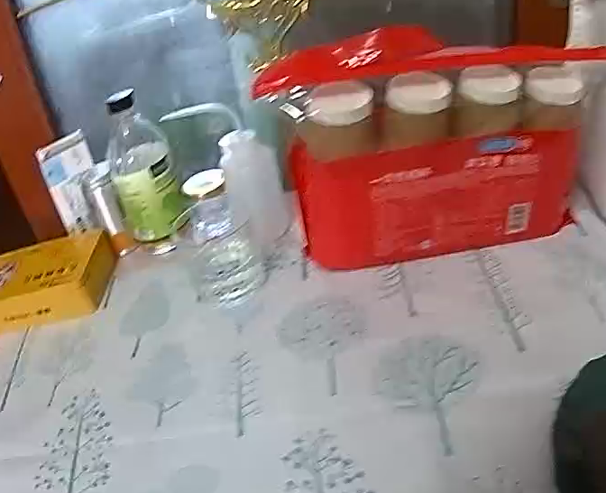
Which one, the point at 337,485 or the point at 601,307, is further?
the point at 601,307

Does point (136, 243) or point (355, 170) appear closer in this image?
point (355, 170)

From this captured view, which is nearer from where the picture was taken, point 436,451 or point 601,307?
point 436,451

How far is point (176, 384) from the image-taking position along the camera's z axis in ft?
1.629

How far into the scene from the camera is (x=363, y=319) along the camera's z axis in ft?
1.703

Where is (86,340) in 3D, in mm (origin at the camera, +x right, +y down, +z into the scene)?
(-241, 91, 574)

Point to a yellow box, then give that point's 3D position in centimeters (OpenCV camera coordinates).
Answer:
[43, 281], at (-30.4, 2.5, 60.1)

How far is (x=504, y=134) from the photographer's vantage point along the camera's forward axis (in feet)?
1.571

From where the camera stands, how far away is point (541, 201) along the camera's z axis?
536 mm

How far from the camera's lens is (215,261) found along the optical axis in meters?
0.569

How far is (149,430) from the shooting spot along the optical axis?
1.507 feet

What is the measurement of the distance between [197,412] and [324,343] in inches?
5.17

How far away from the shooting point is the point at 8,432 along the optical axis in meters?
0.490

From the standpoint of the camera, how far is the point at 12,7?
1.911 ft

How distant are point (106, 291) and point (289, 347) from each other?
0.262 metres

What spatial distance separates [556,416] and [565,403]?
0.051ft

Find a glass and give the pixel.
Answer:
(228,249)

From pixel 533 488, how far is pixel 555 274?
0.248 metres

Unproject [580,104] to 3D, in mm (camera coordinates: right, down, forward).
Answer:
(254, -148, 474)
